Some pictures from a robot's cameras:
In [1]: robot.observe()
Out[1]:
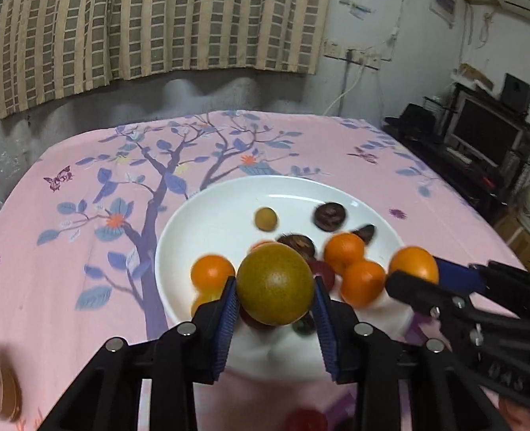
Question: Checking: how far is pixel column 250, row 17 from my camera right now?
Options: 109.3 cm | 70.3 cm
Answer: 70.3 cm

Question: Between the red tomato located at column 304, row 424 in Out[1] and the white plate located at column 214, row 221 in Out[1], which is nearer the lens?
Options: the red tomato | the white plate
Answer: the red tomato

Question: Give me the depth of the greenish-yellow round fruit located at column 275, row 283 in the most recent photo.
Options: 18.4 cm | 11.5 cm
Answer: 11.5 cm

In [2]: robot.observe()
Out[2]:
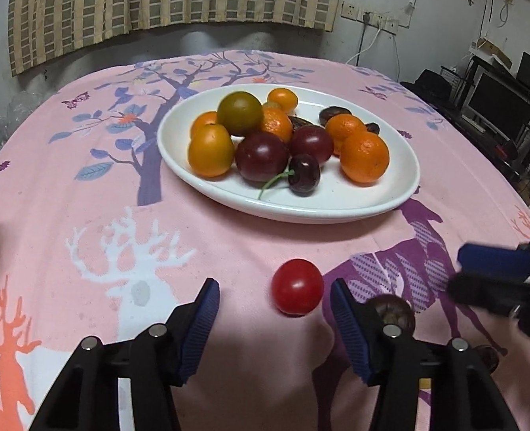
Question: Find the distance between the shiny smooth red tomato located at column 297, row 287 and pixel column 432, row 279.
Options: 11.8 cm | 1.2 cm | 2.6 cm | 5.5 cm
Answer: 11.8 cm

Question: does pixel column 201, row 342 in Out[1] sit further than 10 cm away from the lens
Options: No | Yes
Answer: No

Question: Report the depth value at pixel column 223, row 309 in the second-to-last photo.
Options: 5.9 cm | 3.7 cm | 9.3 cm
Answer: 9.3 cm

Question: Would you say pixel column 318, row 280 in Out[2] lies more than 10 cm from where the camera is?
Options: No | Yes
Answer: Yes

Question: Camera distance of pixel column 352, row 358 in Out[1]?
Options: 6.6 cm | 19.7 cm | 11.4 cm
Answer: 6.6 cm

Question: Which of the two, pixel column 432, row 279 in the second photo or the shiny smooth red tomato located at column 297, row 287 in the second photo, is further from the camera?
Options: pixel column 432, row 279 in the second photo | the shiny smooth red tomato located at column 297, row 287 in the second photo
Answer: pixel column 432, row 279 in the second photo

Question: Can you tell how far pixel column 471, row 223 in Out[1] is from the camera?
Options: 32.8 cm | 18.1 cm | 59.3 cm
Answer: 32.8 cm

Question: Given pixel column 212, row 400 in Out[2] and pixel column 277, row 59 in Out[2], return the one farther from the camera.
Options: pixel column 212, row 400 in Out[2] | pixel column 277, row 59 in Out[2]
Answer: pixel column 277, row 59 in Out[2]

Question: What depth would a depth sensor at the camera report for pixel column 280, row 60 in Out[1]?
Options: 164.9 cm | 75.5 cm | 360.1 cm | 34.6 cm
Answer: 75.5 cm

